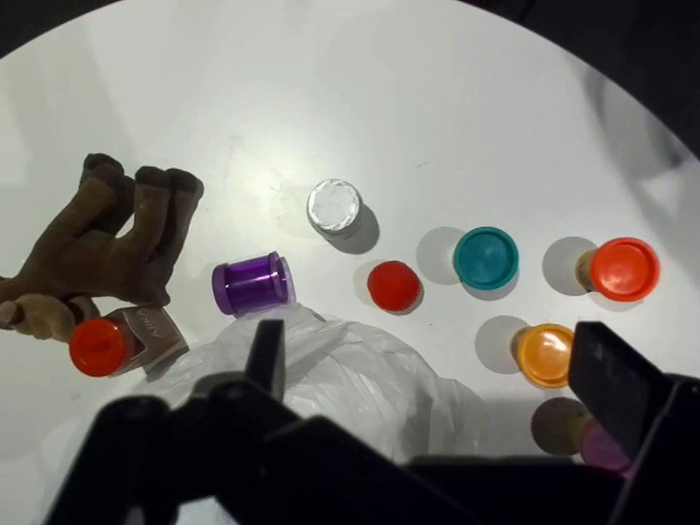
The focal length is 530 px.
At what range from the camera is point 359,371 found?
436 millimetres

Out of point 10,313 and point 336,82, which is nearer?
point 10,313

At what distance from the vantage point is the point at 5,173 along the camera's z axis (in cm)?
50.8

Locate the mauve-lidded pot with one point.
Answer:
(603, 446)

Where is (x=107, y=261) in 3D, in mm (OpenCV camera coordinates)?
(-206, -1, 448)

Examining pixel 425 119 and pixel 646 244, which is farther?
pixel 425 119

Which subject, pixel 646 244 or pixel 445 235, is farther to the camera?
pixel 445 235

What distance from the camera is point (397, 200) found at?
49.1 cm

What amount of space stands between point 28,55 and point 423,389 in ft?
1.597

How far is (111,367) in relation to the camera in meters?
0.385

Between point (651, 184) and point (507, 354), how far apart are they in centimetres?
19.5

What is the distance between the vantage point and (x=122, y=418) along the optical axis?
3.99 inches

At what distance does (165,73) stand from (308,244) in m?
0.214

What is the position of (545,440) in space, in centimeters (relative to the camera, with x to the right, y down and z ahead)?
(17.3, 15.8, 47.9)

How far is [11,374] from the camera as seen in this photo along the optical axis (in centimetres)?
50.0

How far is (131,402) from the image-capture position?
105 mm

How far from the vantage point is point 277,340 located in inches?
5.47

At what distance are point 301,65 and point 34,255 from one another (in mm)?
291
